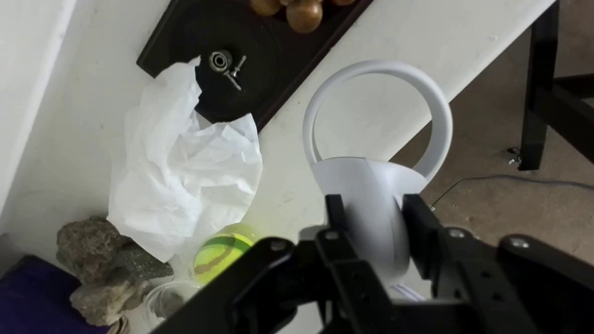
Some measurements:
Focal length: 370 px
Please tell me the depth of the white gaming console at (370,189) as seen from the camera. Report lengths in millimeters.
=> 168 mm.
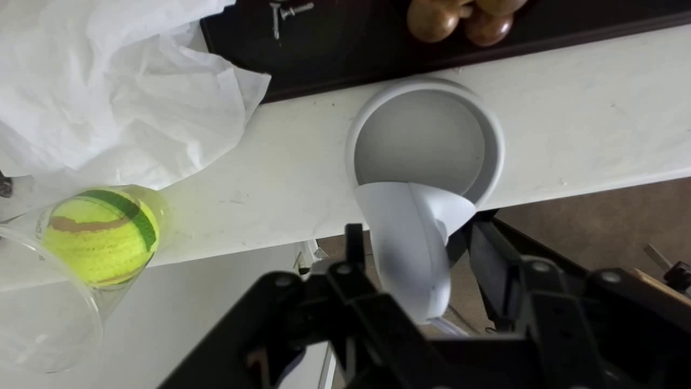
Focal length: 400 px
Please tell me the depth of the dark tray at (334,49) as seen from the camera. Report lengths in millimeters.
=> 217 mm.
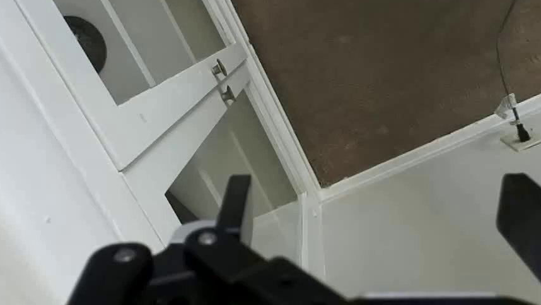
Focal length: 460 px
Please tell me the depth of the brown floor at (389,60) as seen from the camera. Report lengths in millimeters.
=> 1389 mm.
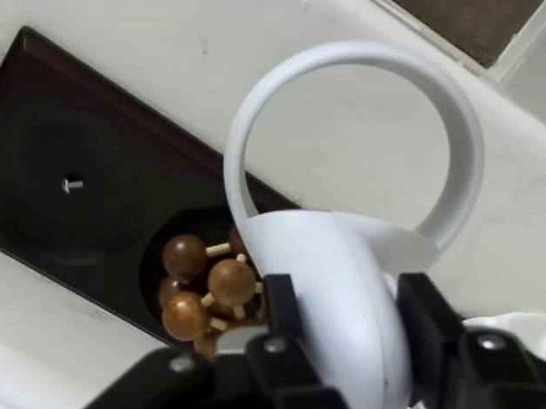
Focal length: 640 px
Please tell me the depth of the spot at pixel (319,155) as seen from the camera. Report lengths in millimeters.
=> 331 mm.
